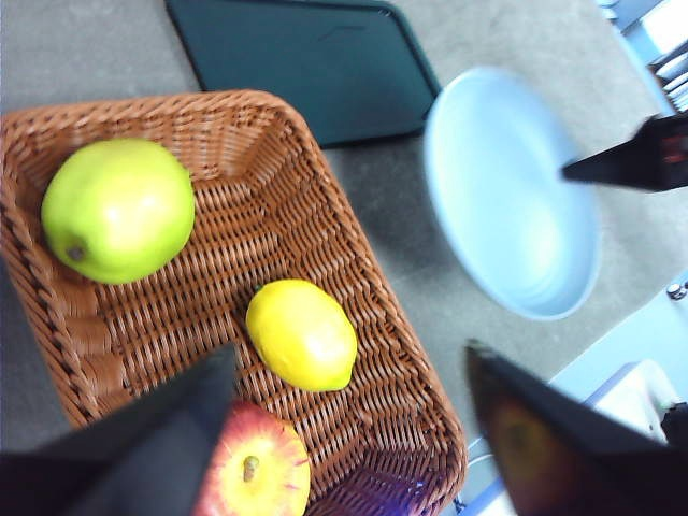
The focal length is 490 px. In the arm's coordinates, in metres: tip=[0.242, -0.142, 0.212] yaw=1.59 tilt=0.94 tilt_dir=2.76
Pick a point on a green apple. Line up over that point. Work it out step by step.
Green apple: at (118, 210)
Going straight down, the gripper lands at: (192, 445)
Gap right in the image ≈ -0.067 m
Gap up in the image ≈ 0.096 m
Image right, in the arm's axes = (cos(yaw), sin(yaw)) = (cos(1.59), sin(1.59)) = (-0.019, 1.000)
Image up, in the arm's axes = (-sin(yaw), cos(yaw)) = (-1.000, -0.019)
Move = gap right * image right + gap up * image up = -0.067 * (-0.019, 1.000) + 0.096 * (-1.000, -0.019) = (-0.095, -0.069) m
Goal = tip + move = (0.242, -0.142) + (-0.095, -0.069) = (0.147, -0.211) m
Distance to move = sqrt((-0.095)^2 + (-0.069)^2) = 0.117 m
Already lined up (within 0.02 m)? 0.117 >= 0.02, so no
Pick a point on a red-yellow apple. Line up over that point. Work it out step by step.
Red-yellow apple: at (253, 469)
Going straight down, the gripper lands at: (192, 445)
Gap right in the image ≈ 0.014 m
Gap up in the image ≈ -0.018 m
Image right, in the arm's axes = (cos(yaw), sin(yaw)) = (cos(1.59), sin(1.59)) = (-0.019, 1.000)
Image up, in the arm's axes = (-sin(yaw), cos(yaw)) = (-1.000, -0.019)
Move = gap right * image right + gap up * image up = 0.014 * (-0.019, 1.000) + (-0.018) * (-1.000, -0.019) = (0.018, 0.014) m
Goal = tip + move = (0.242, -0.142) + (0.018, 0.014) = (0.260, -0.128) m
Distance to move = sqrt(0.018^2 + 0.014^2) = 0.023 m
Already lined up (within 0.02 m)? 0.023 >= 0.02, so no
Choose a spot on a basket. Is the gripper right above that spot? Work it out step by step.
Basket: at (355, 281)
Going straight down, the gripper lands at: (192, 445)
Gap right in the image ≈ 0.082 m
Gap up in the image ≈ 0.102 m
Image right, in the arm's axes = (cos(yaw), sin(yaw)) = (cos(1.59), sin(1.59)) = (-0.019, 1.000)
Image up, in the arm's axes = (-sin(yaw), cos(yaw)) = (-1.000, -0.019)
Move = gap right * image right + gap up * image up = 0.082 * (-0.019, 1.000) + 0.102 * (-1.000, -0.019) = (-0.104, 0.080) m
Goal = tip + move = (0.242, -0.142) + (-0.104, 0.080) = (0.138, -0.062) m
Distance to move = sqrt((-0.104)^2 + 0.080^2) = 0.131 m
Lined up (within 0.02 m)? 0.131 >= 0.02, so no
